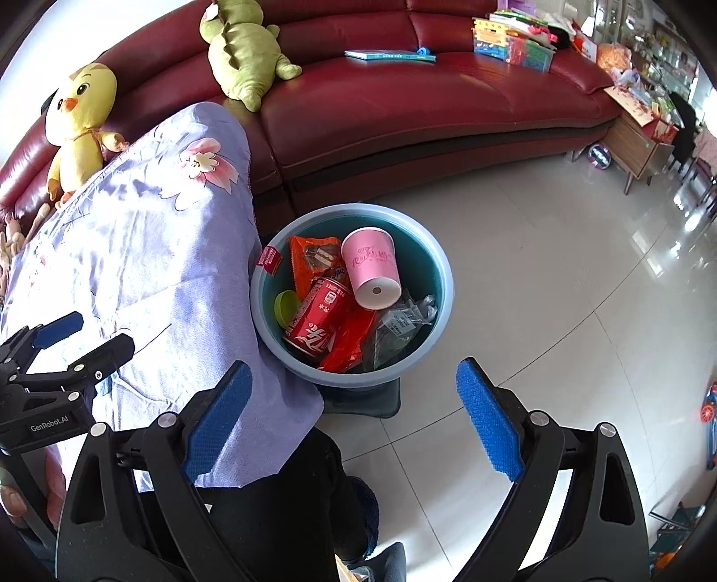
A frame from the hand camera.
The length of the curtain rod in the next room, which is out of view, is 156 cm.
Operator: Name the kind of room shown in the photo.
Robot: A living room
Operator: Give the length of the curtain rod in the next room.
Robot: 156 cm
Operator: What is the true 3D distance from the book seen at x=390, y=54 to the red wrapper seen at x=349, y=342?
Robot: 938mm
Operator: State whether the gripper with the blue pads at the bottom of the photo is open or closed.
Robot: The gripper is open.
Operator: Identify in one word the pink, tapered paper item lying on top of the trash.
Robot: Cup
